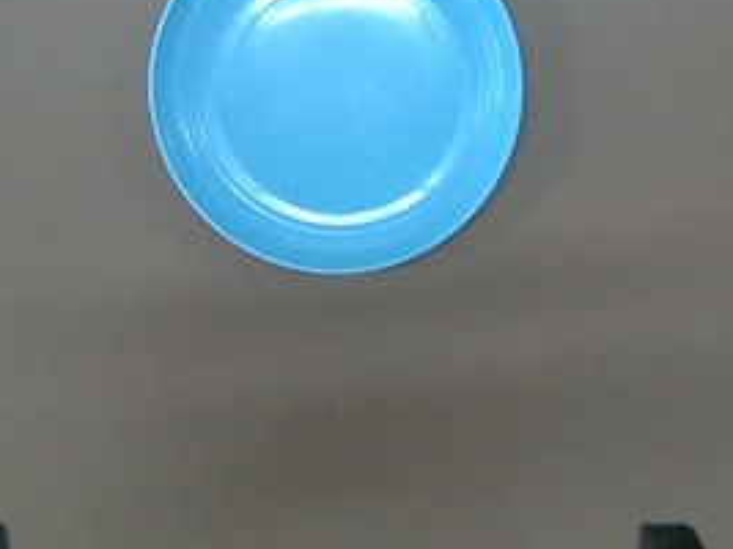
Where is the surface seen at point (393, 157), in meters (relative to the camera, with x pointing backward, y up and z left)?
(-0.581, 0.065, -0.015)

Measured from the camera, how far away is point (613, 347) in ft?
1.987

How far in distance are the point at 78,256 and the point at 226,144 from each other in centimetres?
10.8

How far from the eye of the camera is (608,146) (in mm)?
582

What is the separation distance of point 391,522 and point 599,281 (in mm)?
184

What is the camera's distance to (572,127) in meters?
0.580

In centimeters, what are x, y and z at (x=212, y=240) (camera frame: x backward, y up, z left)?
(-60.0, 2.0, 8.6)

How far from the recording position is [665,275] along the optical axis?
23.46 inches

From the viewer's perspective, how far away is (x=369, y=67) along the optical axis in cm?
57.1

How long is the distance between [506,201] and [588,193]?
1.81 inches

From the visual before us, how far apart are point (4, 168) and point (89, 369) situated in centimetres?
12.3

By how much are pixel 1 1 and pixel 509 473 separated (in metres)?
0.389

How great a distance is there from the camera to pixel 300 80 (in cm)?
57.4

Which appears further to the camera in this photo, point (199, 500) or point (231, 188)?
point (199, 500)

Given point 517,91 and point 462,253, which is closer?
point 517,91

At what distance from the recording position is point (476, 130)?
569 millimetres

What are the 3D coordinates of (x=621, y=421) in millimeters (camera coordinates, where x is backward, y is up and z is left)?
(-615, -82, -145)

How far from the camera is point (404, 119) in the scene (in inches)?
22.69

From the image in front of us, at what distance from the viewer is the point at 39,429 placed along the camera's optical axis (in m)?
0.628

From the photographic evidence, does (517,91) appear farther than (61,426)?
No
